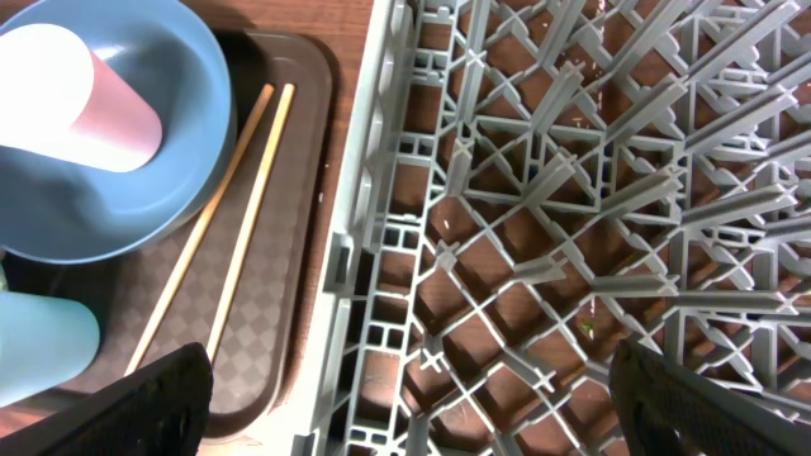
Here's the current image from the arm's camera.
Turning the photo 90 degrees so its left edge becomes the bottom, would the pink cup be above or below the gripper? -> Below
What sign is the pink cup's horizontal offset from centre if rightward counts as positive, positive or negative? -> Negative
